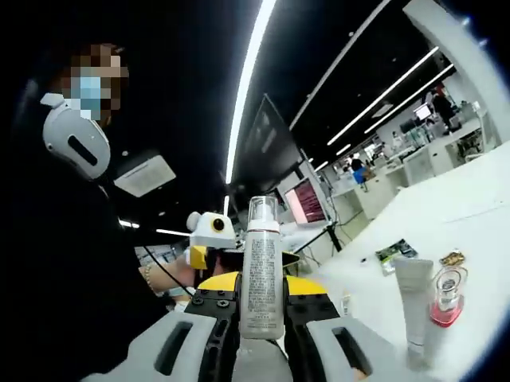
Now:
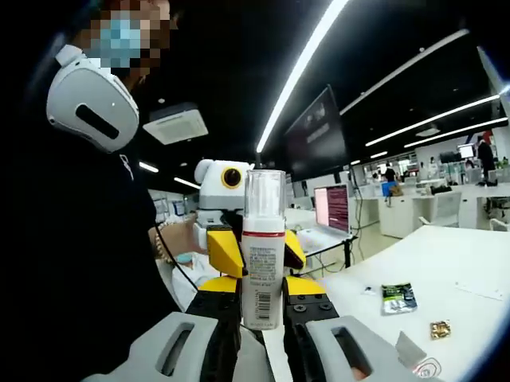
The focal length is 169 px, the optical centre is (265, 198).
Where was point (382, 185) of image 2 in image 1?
[353, 174]
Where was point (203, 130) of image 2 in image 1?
[171, 175]
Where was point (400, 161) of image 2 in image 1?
[366, 148]
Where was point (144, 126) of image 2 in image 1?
[115, 182]
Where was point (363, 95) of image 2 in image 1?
[310, 98]
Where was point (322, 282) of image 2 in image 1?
[318, 274]
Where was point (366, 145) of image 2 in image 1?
[328, 144]
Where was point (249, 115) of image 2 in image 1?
[209, 150]
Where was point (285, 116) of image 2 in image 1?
[242, 139]
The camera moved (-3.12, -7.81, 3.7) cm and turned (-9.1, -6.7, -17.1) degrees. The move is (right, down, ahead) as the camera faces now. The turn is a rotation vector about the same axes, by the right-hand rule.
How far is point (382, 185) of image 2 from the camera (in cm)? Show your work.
Match in image 1: (353, 174)
Lens distortion: too large to triangulate
Estimated depth: about 259.4 cm
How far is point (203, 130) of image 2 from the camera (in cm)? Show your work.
Match in image 1: (171, 175)
Lens distortion: too large to triangulate
Estimated depth: about 265.8 cm
